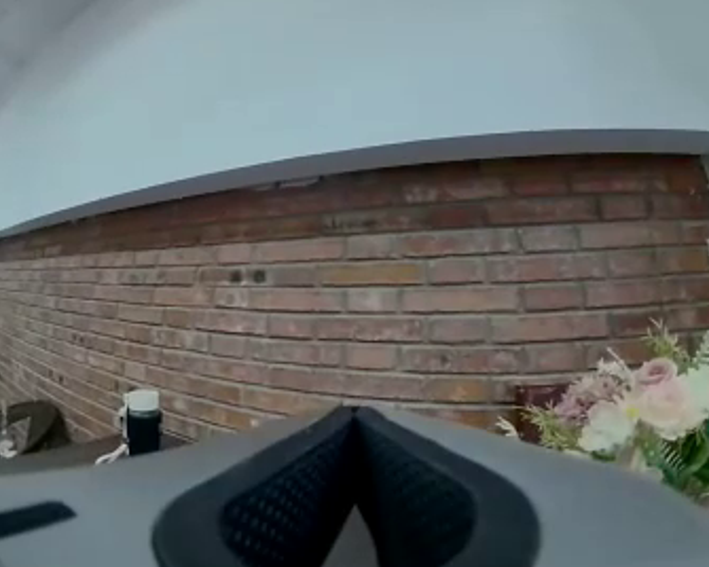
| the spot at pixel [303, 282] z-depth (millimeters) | 733 |
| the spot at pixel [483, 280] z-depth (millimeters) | 616 |
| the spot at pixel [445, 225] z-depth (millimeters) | 651 |
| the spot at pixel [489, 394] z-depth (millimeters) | 587 |
